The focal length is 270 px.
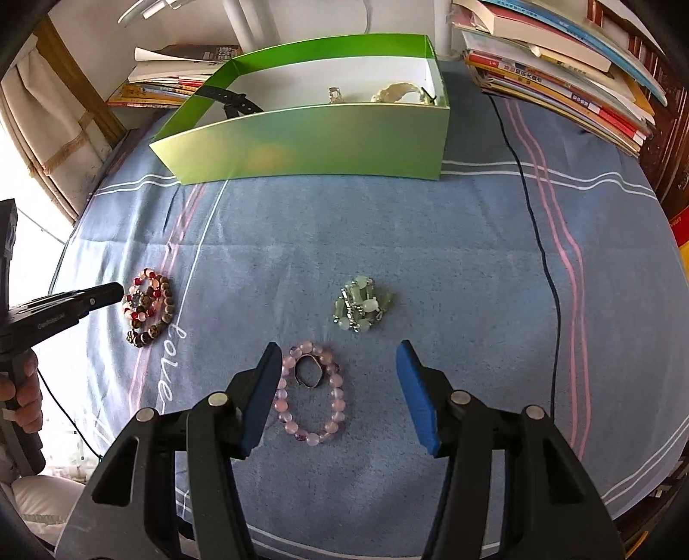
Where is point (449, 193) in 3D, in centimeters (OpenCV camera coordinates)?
(8.8, -7.0, 19.3)

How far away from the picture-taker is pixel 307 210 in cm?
20.9

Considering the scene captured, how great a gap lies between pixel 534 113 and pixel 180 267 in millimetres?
425

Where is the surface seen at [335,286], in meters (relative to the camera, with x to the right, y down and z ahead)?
(-0.004, 0.004, 0.179)

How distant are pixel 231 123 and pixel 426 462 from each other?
273 mm

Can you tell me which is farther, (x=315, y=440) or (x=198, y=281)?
(x=198, y=281)

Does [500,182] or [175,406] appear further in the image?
[500,182]

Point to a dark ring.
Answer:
[309,374]

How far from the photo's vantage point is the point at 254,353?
170 millimetres

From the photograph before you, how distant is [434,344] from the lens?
153 mm

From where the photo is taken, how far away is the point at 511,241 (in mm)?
169

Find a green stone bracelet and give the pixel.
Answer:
[361,309]

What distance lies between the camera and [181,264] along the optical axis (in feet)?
0.70

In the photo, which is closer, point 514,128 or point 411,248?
point 411,248

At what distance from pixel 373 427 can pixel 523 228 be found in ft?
0.60

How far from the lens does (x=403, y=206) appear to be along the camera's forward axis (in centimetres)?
19.6

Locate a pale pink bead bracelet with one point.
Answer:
(308, 399)

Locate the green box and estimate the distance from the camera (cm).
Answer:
[310, 142], 18.5 cm

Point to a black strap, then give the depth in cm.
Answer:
[233, 101], 18.5 cm

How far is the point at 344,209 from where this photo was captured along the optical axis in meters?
0.20

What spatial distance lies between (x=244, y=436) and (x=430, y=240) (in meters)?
0.17

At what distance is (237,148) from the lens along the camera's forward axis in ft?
0.65

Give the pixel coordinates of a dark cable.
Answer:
(535, 225)
